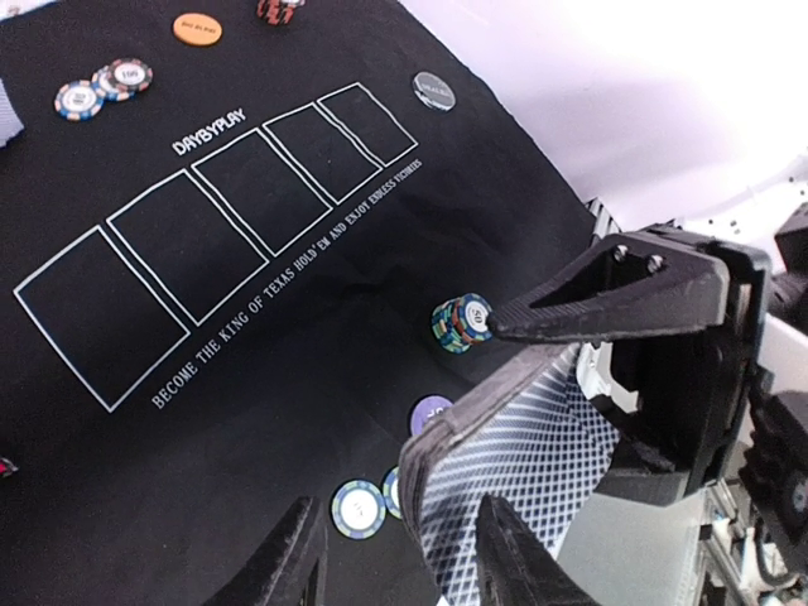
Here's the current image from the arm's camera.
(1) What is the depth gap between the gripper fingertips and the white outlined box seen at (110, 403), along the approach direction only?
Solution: 3.6 in
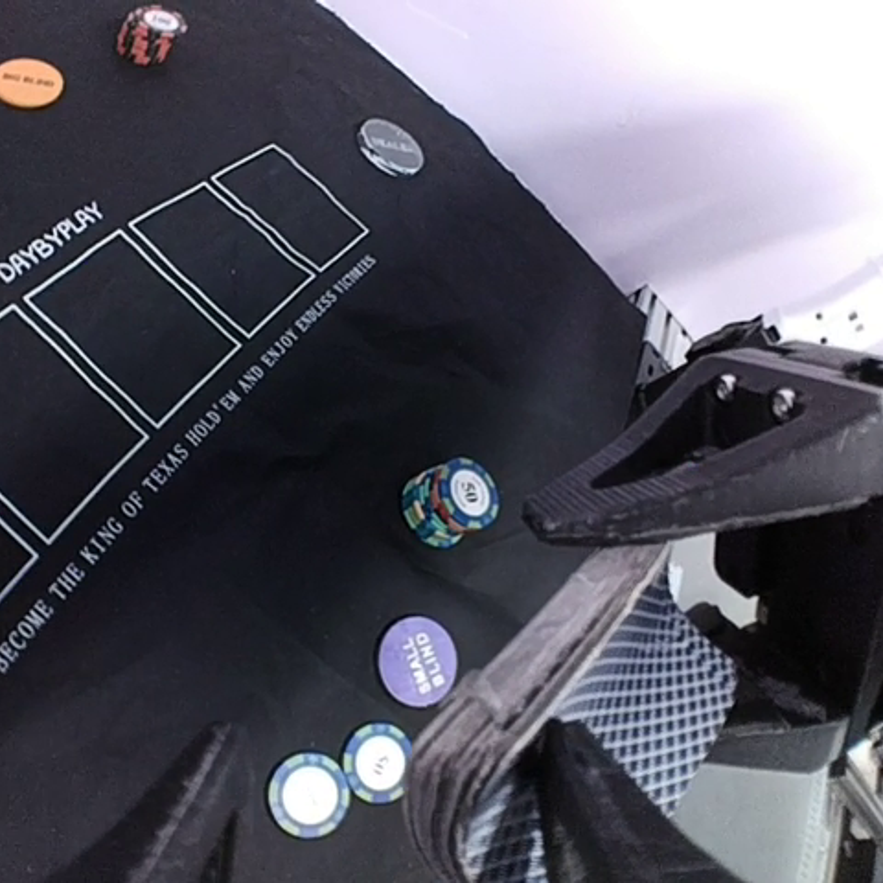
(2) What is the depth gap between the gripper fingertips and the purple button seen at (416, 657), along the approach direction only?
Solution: 6.5 in
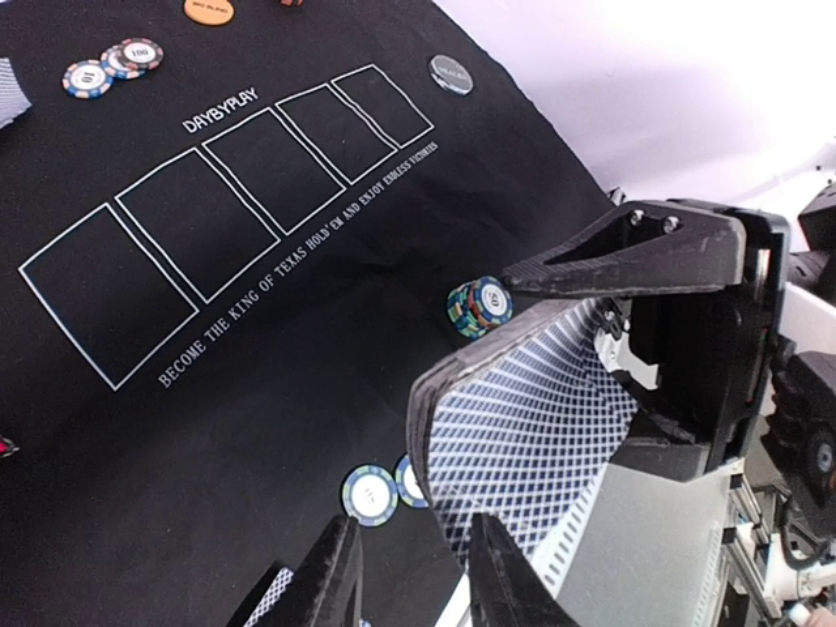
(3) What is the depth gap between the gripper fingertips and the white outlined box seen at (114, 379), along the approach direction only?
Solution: 4.1 in
